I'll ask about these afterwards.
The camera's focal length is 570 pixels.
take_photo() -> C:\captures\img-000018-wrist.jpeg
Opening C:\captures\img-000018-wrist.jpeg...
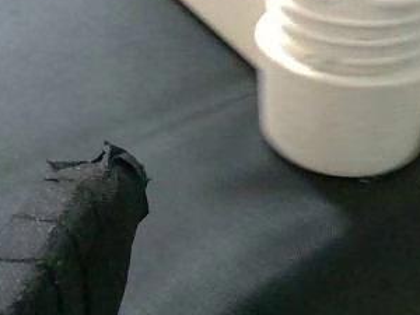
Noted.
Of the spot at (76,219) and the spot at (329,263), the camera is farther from the spot at (329,263).
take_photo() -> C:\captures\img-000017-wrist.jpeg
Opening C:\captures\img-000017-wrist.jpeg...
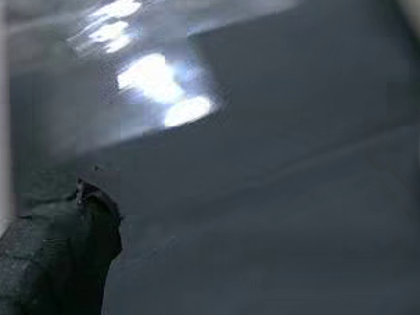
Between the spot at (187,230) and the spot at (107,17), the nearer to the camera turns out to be the spot at (187,230).
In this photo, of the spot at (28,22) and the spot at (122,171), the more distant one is the spot at (28,22).
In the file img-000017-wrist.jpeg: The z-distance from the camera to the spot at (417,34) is 222 mm.
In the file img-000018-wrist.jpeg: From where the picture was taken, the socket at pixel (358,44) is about 137 mm away.
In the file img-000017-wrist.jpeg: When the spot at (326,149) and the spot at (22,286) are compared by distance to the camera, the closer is the spot at (22,286).
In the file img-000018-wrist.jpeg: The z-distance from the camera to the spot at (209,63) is 226 mm.
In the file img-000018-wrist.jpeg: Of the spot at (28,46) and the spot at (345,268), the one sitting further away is the spot at (28,46).
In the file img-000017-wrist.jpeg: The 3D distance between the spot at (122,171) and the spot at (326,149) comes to 73 mm.
